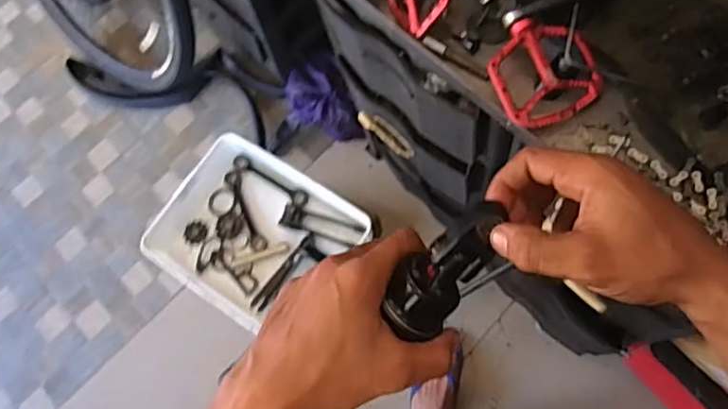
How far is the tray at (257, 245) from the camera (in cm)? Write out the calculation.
Opposite edges: (217, 138), (368, 243)
Actual size ≈ 32.2 cm
Apparent size = √((368 − 217)² + (243 − 138)²) = 184 px
Focal length ≈ 600 px
Distance from the camera = focal length × actual size ÷ apparent size = 600 × 32.2 ÷ 184 = 105.0 cm
